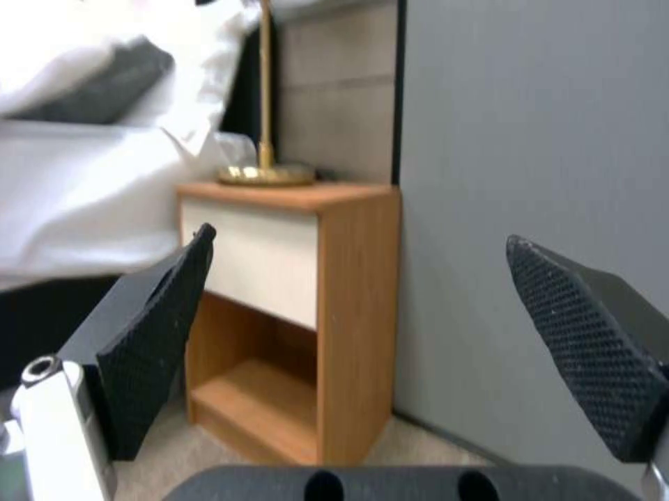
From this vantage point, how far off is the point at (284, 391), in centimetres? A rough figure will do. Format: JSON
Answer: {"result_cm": 78}
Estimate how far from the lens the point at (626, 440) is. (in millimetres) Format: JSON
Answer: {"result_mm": 74}
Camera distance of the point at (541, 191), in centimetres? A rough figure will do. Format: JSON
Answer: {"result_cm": 57}
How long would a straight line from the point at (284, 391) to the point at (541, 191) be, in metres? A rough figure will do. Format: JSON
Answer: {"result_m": 0.60}
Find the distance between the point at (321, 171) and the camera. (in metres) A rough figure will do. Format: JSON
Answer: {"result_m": 0.84}
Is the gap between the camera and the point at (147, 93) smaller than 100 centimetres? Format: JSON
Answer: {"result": true}
